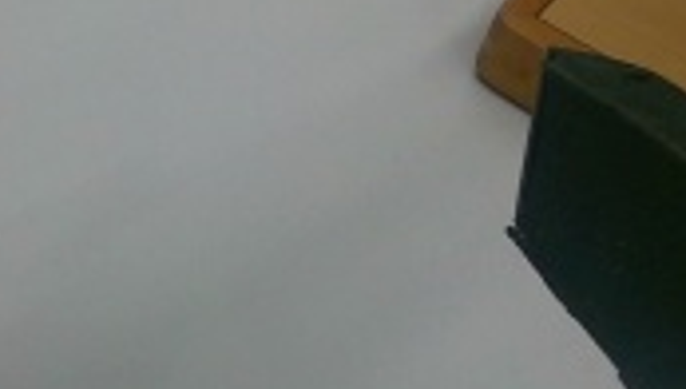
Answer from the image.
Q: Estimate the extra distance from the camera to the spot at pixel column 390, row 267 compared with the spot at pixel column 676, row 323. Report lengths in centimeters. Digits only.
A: 11.8
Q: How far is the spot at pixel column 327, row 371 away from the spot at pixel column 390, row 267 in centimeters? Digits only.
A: 3.2
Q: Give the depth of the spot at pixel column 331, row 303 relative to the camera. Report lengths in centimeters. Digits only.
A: 19.7
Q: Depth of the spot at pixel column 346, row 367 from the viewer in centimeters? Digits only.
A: 18.9
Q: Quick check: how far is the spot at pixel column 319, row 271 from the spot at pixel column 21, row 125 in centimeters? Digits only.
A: 8.3
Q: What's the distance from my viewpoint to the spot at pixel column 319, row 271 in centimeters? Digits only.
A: 20.2
